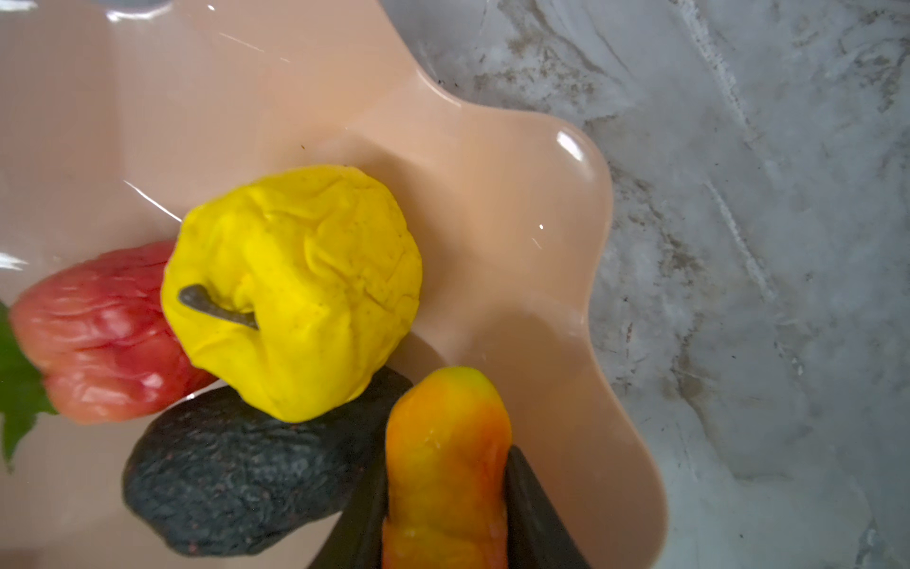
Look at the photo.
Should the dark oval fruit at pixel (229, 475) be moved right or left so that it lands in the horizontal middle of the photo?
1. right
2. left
1

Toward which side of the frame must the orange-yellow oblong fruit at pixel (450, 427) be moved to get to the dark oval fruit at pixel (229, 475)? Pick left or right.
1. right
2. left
2

